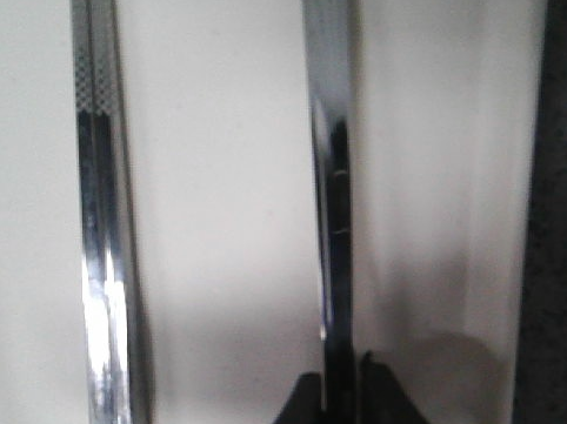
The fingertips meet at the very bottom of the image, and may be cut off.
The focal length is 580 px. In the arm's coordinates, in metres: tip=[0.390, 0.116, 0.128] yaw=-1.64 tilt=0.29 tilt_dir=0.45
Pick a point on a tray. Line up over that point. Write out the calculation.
Tray: pixel (233, 221)
Spot straight below the gripper: (348, 413)
Gap right in the image: about -0.026 m
Gap up in the image: about 0.039 m
Image right, in the arm's axes = (cos(yaw), sin(yaw)) = (cos(-1.64), sin(-1.64)) = (-0.069, -0.998)
Image up, in the arm's axes = (-sin(yaw), cos(yaw)) = (0.998, -0.069)
Move = gap right * image right + gap up * image up = -0.026 * (-0.069, -0.998) + 0.039 * (0.998, -0.069) = (0.041, 0.023) m
Goal = tip + move = (0.390, 0.116) + (0.041, 0.023) = (0.431, 0.139) m
Length of the move = sqrt(0.041^2 + 0.023^2) = 0.047 m
Lined up already (within 0.02 m)? 0.047 >= 0.02, so no
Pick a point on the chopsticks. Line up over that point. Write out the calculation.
Chopsticks: pixel (104, 246)
Spot straight below the gripper: (348, 413)
Gap right in the image: about -0.056 m
Gap up in the image: about 0.034 m
Image right, in the arm's axes = (cos(yaw), sin(yaw)) = (cos(-1.64), sin(-1.64)) = (-0.069, -0.998)
Image up, in the arm's axes = (-sin(yaw), cos(yaw)) = (0.998, -0.069)
Move = gap right * image right + gap up * image up = -0.056 * (-0.069, -0.998) + 0.034 * (0.998, -0.069) = (0.038, 0.054) m
Goal = tip + move = (0.390, 0.116) + (0.038, 0.054) = (0.428, 0.170) m
Length of the move = sqrt(0.038^2 + 0.054^2) = 0.066 m
Lined up already (within 0.02 m)? 0.066 >= 0.02, so no
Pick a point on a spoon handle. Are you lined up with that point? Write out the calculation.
Spoon handle: pixel (328, 103)
Spot straight below the gripper: (348, 413)
Gap right in the image: about -0.003 m
Gap up in the image: about 0.062 m
Image right, in the arm's axes = (cos(yaw), sin(yaw)) = (cos(-1.64), sin(-1.64)) = (-0.069, -0.998)
Image up, in the arm's axes = (-sin(yaw), cos(yaw)) = (0.998, -0.069)
Move = gap right * image right + gap up * image up = -0.003 * (-0.069, -0.998) + 0.062 * (0.998, -0.069) = (0.062, -0.001) m
Goal = tip + move = (0.390, 0.116) + (0.062, -0.001) = (0.452, 0.115) m
Length of the move = sqrt(0.062^2 + (-0.001)^2) = 0.062 m
Lined up (within 0.02 m)? 0.062 >= 0.02, so no
